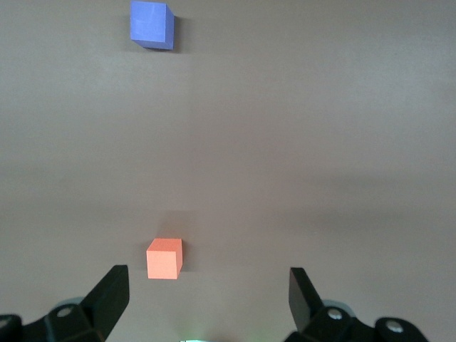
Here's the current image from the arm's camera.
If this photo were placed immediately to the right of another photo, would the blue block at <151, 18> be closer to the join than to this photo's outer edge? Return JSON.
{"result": "yes"}
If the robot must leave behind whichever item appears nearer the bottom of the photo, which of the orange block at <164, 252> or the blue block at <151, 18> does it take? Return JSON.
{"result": "the blue block"}
